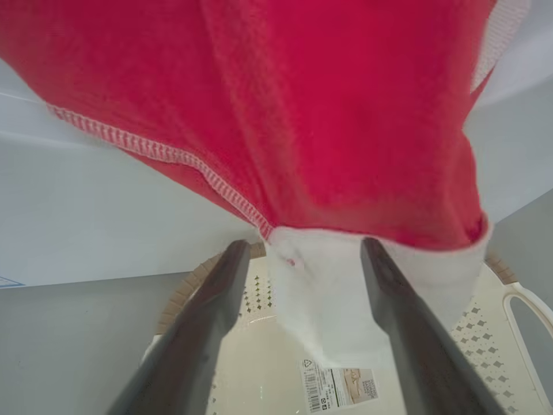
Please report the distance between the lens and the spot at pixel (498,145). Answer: 18.4 cm
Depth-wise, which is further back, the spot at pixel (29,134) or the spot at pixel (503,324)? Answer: the spot at pixel (503,324)
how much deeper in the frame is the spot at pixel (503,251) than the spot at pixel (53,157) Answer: 24.6 cm
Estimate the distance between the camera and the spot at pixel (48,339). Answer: 32.0 cm
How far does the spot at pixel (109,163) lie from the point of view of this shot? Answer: 16.1 cm
